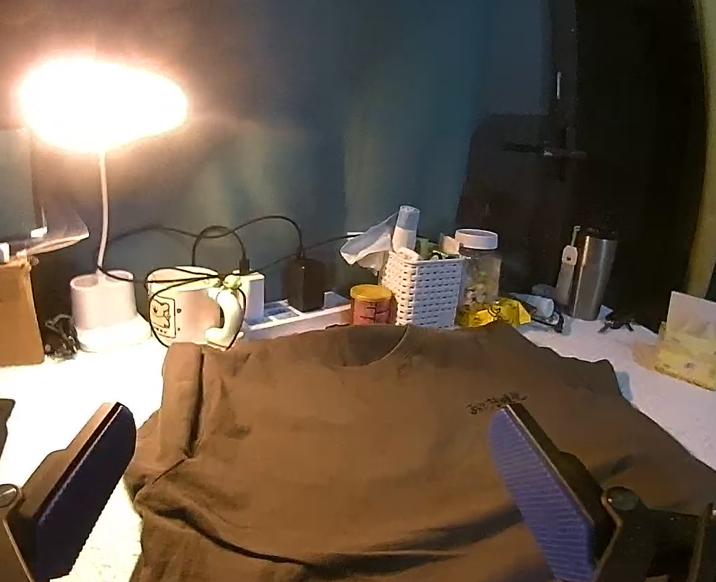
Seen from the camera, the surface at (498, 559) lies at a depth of 239 millimeters.
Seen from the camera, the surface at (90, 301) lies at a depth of 458 millimeters.
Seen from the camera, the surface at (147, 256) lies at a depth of 531 millimeters.
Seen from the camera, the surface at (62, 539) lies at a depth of 56 millimeters.
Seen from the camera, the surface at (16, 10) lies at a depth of 301 millimeters.
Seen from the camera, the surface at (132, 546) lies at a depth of 216 millimeters.
